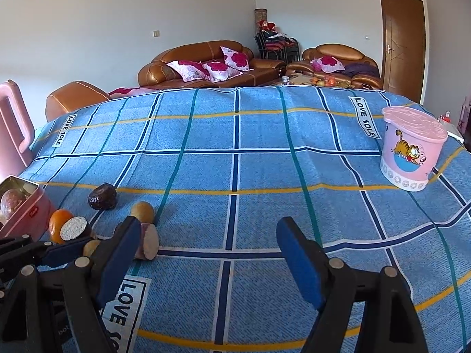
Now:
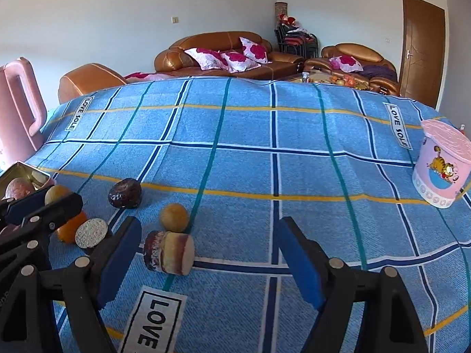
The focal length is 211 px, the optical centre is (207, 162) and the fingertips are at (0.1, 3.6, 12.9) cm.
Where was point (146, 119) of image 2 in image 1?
[122, 132]
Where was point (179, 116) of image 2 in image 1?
[151, 127]
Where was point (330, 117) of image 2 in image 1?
[292, 116]
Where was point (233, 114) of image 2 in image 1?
[200, 121]
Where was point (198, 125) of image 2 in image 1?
[168, 134]
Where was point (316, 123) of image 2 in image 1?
[278, 122]
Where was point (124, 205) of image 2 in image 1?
[102, 206]
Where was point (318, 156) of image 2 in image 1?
[279, 153]
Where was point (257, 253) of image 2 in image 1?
[213, 241]
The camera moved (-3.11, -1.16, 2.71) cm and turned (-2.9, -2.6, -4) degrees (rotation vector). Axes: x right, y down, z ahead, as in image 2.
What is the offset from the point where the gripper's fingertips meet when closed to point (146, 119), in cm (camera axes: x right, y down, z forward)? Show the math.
Same point in image 1: (122, 132)
Lens distortion: too large to triangulate
Estimated depth: about 33.4 cm
Right of the camera: about -10.2 cm
Down from the camera: about -7.2 cm
Offset = (right, down, depth) - fingertips = (-10.2, -7.2, 33.4) - (0.1, 3.6, 12.9) = (-10.3, -10.8, 20.5) cm
Between the fingers? no
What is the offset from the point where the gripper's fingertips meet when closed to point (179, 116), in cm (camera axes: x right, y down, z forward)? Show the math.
Same point in image 1: (151, 127)
Lens distortion: too large to triangulate
Estimated depth: about 32.3 cm
Right of the camera: about -4.4 cm
Down from the camera: about -7.3 cm
Offset = (right, down, depth) - fingertips = (-4.4, -7.3, 32.3) - (0.1, 3.6, 12.9) = (-4.5, -10.9, 19.4) cm
Between the fingers? no
